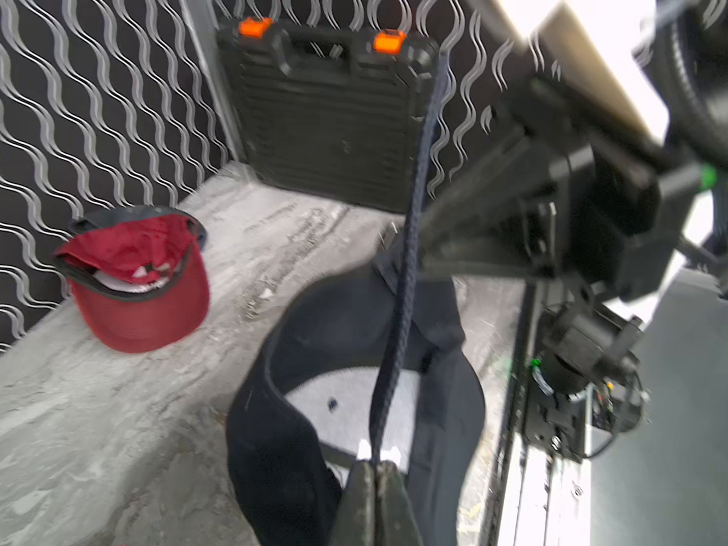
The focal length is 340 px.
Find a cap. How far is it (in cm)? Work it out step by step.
Pixel: (142, 252)
Edges: (122, 222), (153, 349)
Span in the image = √((153 − 122)² + (349 − 222)²) = 131 px
Actual span ≈ 21.0 cm
Distance = focal length × actual span / span in the image = 340 × 21.0 / 131 = 54.5 cm
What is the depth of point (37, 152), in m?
0.504
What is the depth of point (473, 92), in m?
0.547
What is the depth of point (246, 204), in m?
0.721
